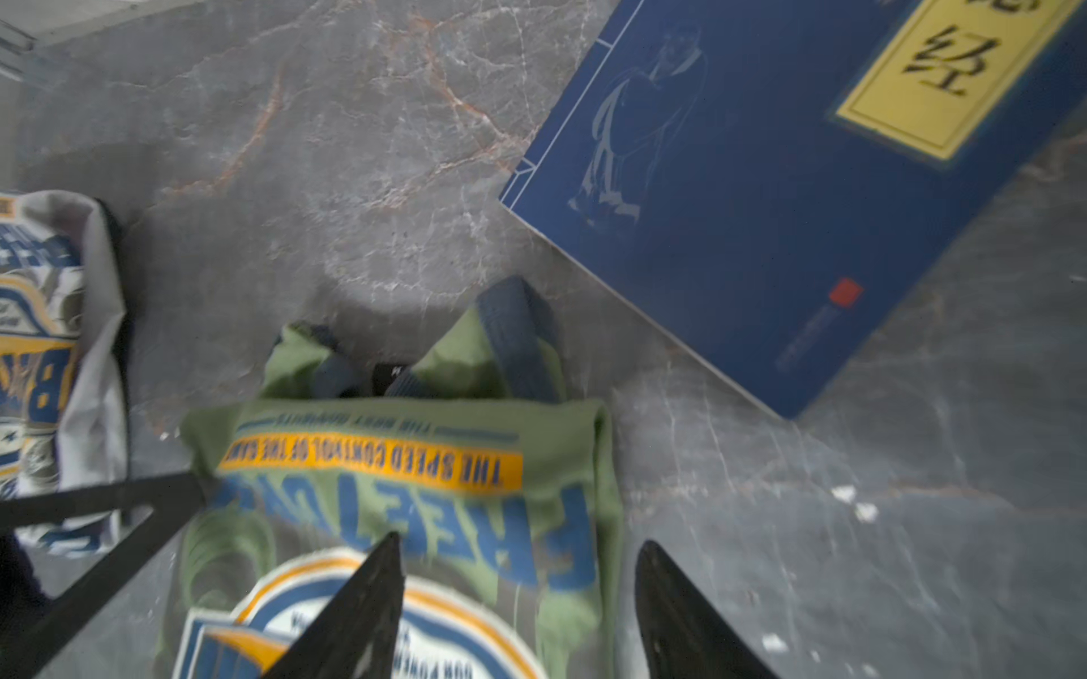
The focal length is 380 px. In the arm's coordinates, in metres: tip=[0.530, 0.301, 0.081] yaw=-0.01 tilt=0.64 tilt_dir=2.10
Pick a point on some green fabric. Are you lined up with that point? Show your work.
Green fabric: at (522, 548)
Where the gripper would land if lowered straight down: (541, 525)
Offset right in the image ≈ -0.006 m
Offset up in the image ≈ -0.006 m
Image right, in the arm's axes = (cos(yaw), sin(yaw)) = (cos(-0.01), sin(-0.01)) = (1.000, -0.010)
Image up, in the arm's axes = (-sin(yaw), cos(yaw)) = (0.010, 1.000)
Move = offset right · image right + offset up · image up = -0.006 · (1.000, -0.010) + (-0.006) · (0.010, 1.000) = (-0.006, -0.006) m
Goal = tip + move = (0.530, 0.301) + (-0.006, -0.006) = (0.524, 0.295) m
Length of the move = √((-0.006)² + (-0.006)²) = 0.008 m
Lined up (within 0.02 m)? 0.008 < 0.02, so yes
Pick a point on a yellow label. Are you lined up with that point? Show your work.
Yellow label: at (964, 46)
Where the gripper would land if lowered straight down: (541, 525)
Offset right in the image ≈ 0.116 m
Offset up in the image ≈ 0.126 m
Image right, in the arm's axes = (cos(yaw), sin(yaw)) = (cos(-0.01), sin(-0.01)) = (1.000, -0.010)
Image up, in the arm's axes = (-sin(yaw), cos(yaw)) = (0.010, 1.000)
Move = offset right · image right + offset up · image up = 0.116 · (1.000, -0.010) + 0.126 · (0.010, 1.000) = (0.117, 0.125) m
Goal = tip + move = (0.530, 0.301) + (0.117, 0.125) = (0.647, 0.426) m
Length of the move = √(0.117² + 0.125²) = 0.171 m
Lined up (within 0.02 m)? 0.171 ≥ 0.02, so no
